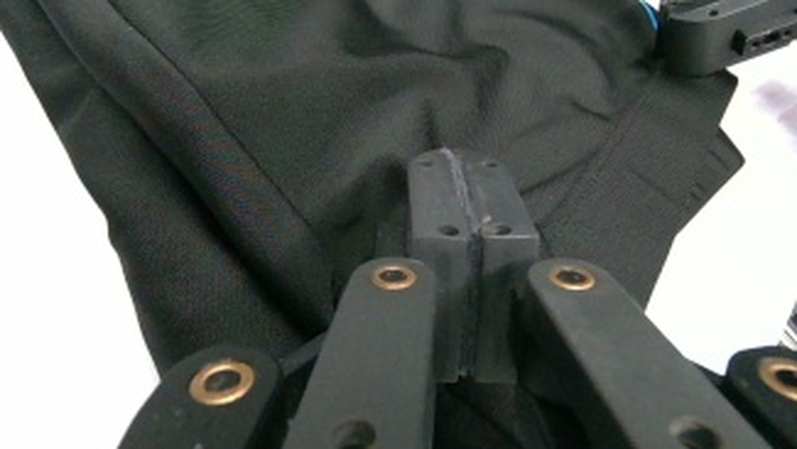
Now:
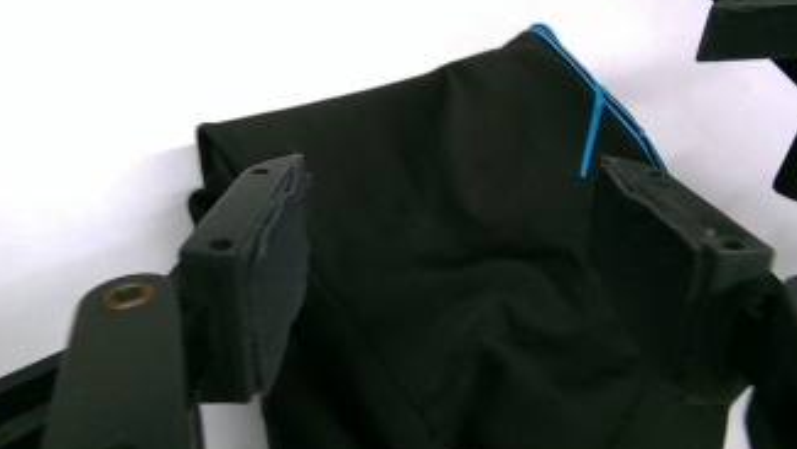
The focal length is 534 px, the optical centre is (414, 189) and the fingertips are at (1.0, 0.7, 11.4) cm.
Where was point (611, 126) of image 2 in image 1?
out of view
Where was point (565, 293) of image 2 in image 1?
[492, 102]
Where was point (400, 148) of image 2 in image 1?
out of view
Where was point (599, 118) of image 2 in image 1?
out of view
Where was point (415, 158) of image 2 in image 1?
out of view
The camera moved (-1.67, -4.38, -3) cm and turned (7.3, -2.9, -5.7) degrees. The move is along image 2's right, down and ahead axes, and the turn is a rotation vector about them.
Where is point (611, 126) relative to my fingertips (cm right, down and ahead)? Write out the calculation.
Match in image 1: out of view, so can't triangulate
Depth ≈ 23.2 cm
Right of the camera = (x − centre x) × depth ÷ focal length = (611 − 414) × 23.2 ÷ 534 = 8.6 cm
Down from the camera = (y − centre y) × depth ÷ focal length = (126 − 189) × 23.2 ÷ 534 = -2.7 cm
From the fingertips = (right, down, depth) − fingertips = (8.6, -2.7, 23.2) − (1.0, 0.7, 11.4) = (7.6, -3.4, 11.8) cm
Would closing now pinch that exact spot? no
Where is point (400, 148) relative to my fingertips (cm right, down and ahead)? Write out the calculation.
Match in image 1: out of view, so can't triangulate
Depth ≈ 19.4 cm
Right of the camera = (x − centre x) × depth ÷ focal length = (400 − 414) × 19.4 ÷ 534 = -0.5 cm
Down from the camera = (y − centre y) × depth ÷ focal length = (148 − 189) × 19.4 ÷ 534 = -1.5 cm
From the fingertips = (right, down, depth) − fingertips = (-0.5, -1.5, 19.4) − (1.0, 0.7, 11.4) = (-1.5, -2.2, 8.0) cm
Would closing now pinch that exact spot? no
